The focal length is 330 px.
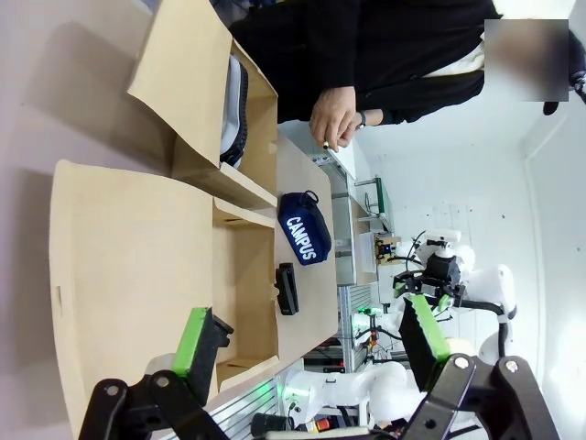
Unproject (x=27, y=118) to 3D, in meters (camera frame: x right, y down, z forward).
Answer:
(-0.269, -0.107, 0.246)

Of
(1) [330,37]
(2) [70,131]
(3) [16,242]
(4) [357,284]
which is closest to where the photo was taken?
(3) [16,242]

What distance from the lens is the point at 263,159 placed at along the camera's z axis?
594 mm

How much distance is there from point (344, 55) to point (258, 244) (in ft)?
1.252

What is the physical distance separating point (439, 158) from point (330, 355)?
2.544 m

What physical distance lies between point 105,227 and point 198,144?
155 millimetres

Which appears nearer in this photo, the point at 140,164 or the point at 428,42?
the point at 140,164

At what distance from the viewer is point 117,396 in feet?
0.261

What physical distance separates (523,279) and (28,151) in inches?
152.37

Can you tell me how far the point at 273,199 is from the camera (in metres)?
0.574

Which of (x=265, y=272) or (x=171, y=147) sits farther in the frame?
(x=265, y=272)

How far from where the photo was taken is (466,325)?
309.9 centimetres

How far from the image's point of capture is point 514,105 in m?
2.652

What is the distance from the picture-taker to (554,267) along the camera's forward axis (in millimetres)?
2636

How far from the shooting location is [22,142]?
24.2cm

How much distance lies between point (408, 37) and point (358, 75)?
0.468 feet

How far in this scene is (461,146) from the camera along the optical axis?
3390 millimetres

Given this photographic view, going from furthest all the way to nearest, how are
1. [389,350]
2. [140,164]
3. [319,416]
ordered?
[389,350]
[319,416]
[140,164]

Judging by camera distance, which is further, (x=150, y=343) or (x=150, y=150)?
(x=150, y=150)

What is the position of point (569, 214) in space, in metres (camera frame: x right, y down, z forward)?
(2.674, -0.104, 2.400)

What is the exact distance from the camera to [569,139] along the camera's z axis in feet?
7.612

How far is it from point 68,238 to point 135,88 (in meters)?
0.142

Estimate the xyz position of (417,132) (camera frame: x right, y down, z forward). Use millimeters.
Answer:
(1337, -985, 3284)
